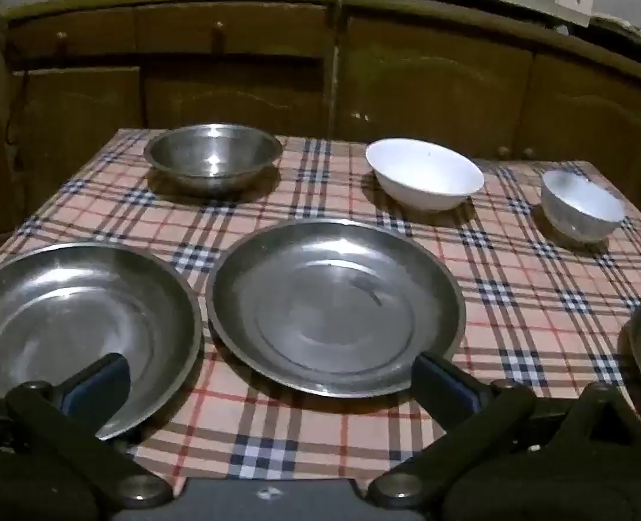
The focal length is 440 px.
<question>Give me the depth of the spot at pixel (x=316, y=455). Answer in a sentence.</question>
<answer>The camera is separated from the spot at pixel (x=316, y=455) by 26.1 centimeters.</answer>
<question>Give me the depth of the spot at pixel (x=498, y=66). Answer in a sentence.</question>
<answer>The camera is separated from the spot at pixel (x=498, y=66) by 72.3 centimeters.</answer>
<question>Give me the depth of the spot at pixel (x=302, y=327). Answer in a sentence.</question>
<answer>The camera is separated from the spot at pixel (x=302, y=327) by 35.6 centimeters.</answer>
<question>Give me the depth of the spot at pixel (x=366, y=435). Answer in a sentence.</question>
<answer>The camera is separated from the spot at pixel (x=366, y=435) by 27.8 centimeters.</answer>
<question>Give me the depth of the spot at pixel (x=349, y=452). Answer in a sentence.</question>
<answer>The camera is separated from the spot at pixel (x=349, y=452) by 26.6 centimeters.</answer>
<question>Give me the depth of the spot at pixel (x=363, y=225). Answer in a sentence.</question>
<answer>The camera is separated from the spot at pixel (x=363, y=225) by 43.7 centimeters.</answer>
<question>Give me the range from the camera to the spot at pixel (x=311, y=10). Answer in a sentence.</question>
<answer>The depth of the spot at pixel (x=311, y=10) is 68.5 centimeters.</answer>
